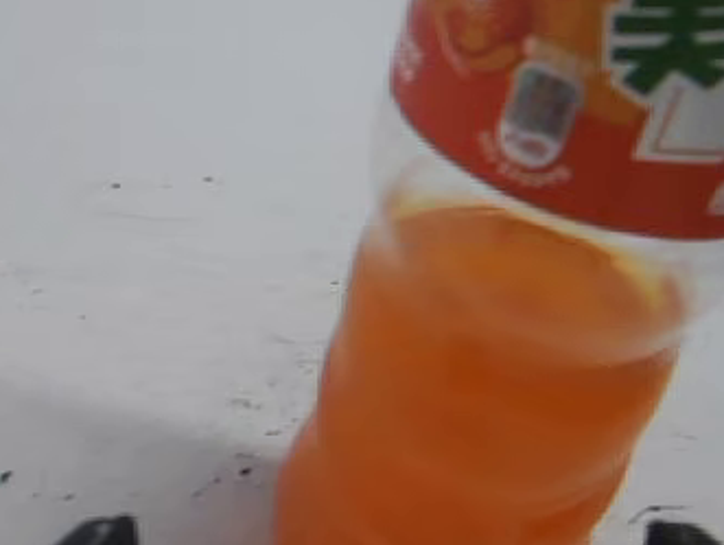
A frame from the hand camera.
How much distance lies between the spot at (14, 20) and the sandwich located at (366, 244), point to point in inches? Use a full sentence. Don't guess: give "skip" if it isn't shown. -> skip
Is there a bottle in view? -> yes
